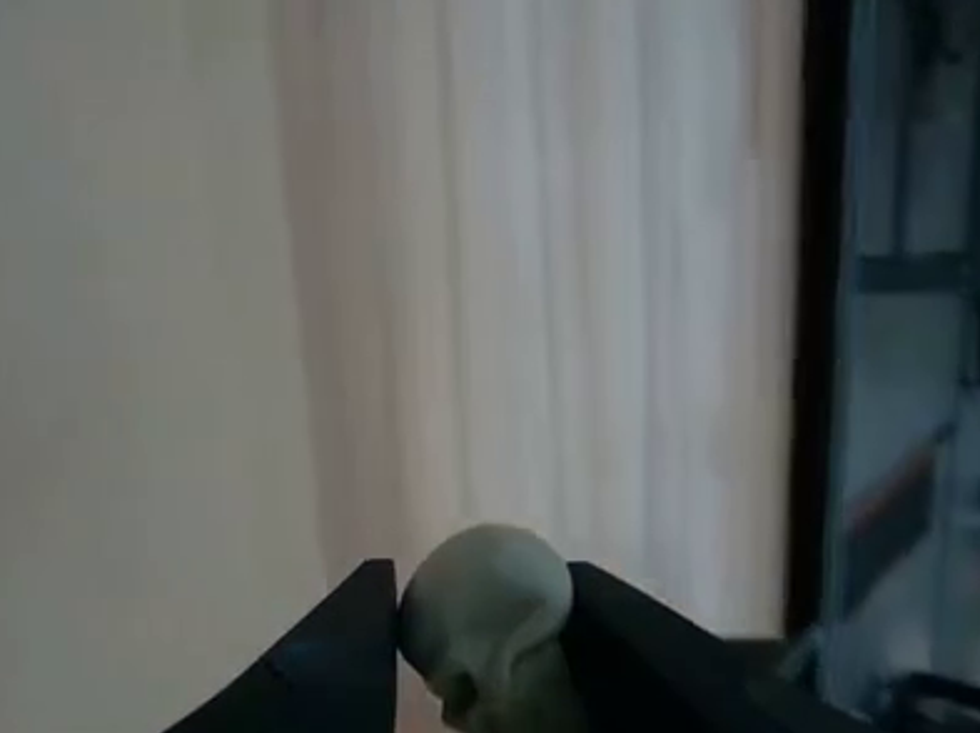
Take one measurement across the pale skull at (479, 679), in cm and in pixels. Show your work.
True span ~ 1.6 cm
Edge pixels: (425, 684), (567, 671)
Apparent span = sqrt((567 - 425)**2 + (684 - 671)**2) = 143 px
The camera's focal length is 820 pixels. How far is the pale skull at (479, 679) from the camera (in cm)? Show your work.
Distance from the camera = focal length * true span / apparent span = 820 * 1.6 / 143 = 9.2 cm
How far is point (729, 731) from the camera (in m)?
0.06
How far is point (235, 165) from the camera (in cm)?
16.1
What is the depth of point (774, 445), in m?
0.37
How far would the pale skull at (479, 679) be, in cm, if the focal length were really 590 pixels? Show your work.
Distance from the camera = focal length * true span / apparent span = 590 * 1.6 / 143 = 6.6 cm
